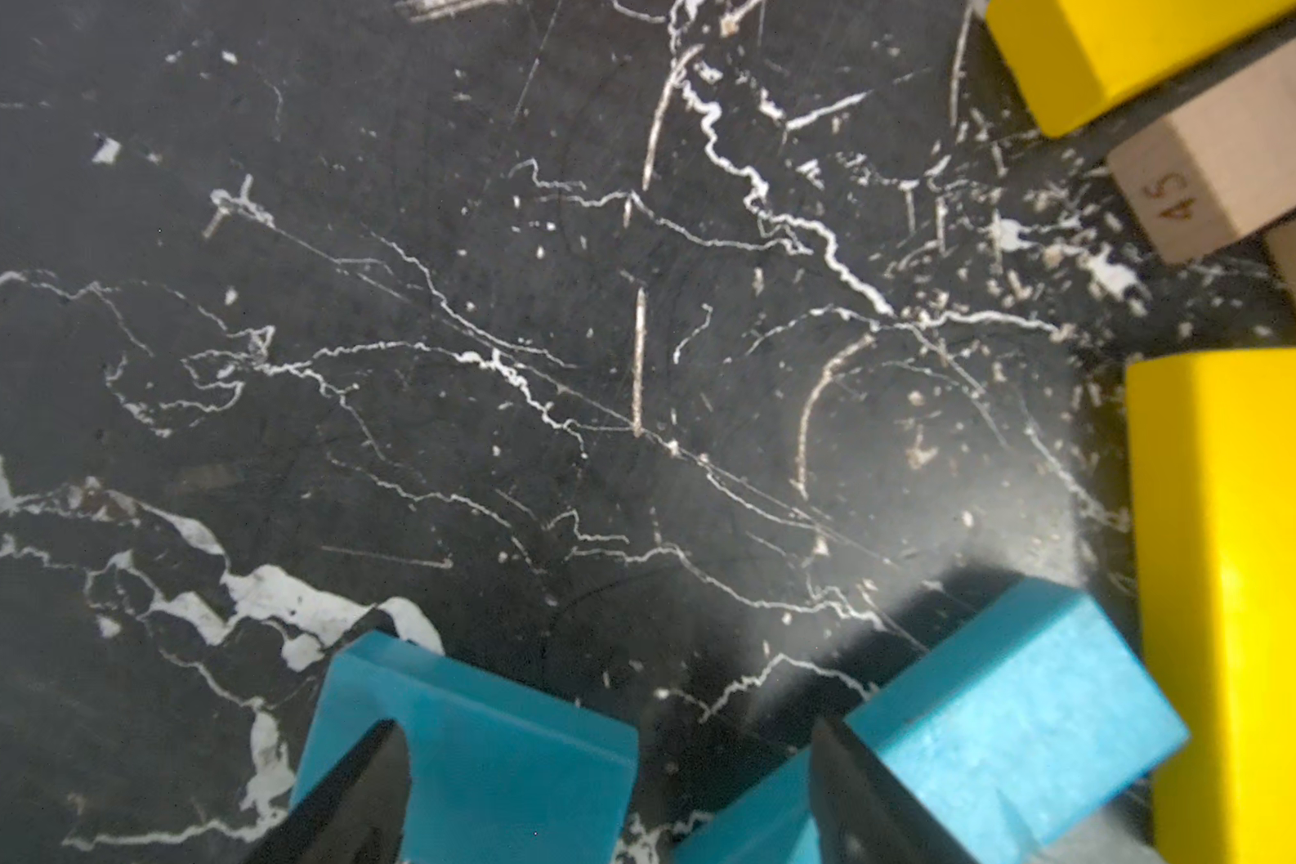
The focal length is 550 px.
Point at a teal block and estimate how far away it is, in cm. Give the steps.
Pixel: (522, 764)
Edges: (314, 718), (618, 833)
Size in the image = sqrt((618 - 314)^2 + (833 - 718)^2) = 325 px
Physical size ≈ 5.9 cm
Distance from the camera = focal length * physical size / size in the image = 550 * 5.9 / 325 = 10.0 cm
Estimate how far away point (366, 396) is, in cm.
11.7
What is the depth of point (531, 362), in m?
0.12
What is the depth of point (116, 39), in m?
0.12
